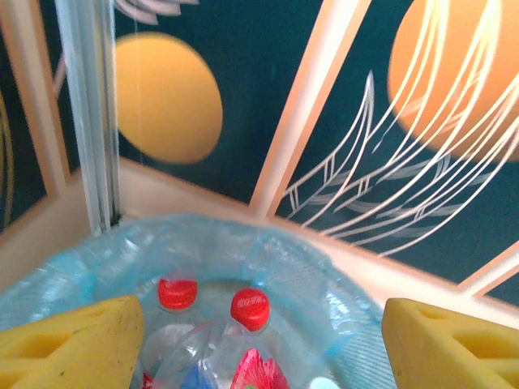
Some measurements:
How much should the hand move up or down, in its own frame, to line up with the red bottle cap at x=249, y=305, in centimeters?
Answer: Down: 10.9 cm.
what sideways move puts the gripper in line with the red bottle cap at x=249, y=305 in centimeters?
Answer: Left: 0.9 cm.
